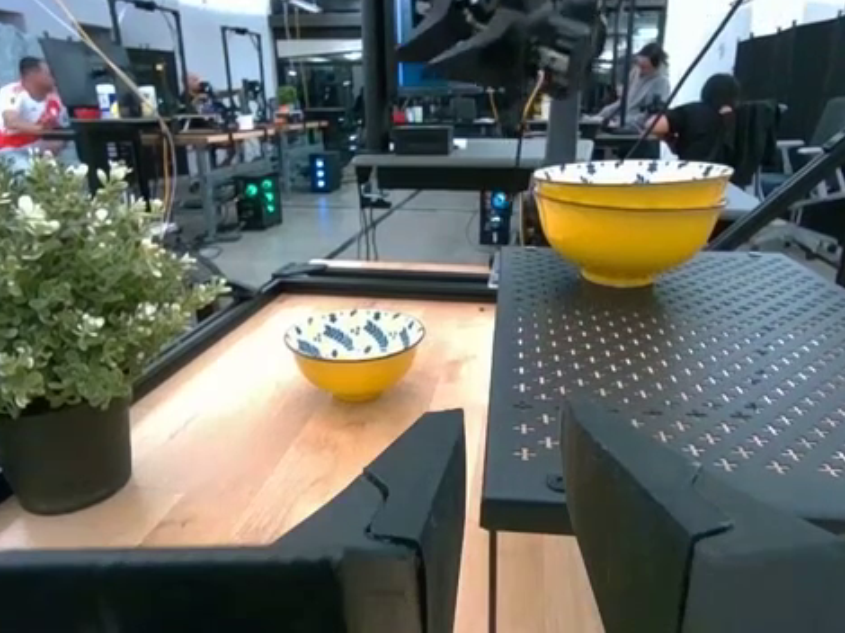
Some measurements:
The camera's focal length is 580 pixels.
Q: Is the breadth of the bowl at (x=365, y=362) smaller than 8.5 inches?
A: yes
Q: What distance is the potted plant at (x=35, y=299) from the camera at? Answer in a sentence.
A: That's 11.4 inches.
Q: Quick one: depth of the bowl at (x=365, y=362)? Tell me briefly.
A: Depth: 18.4 inches.
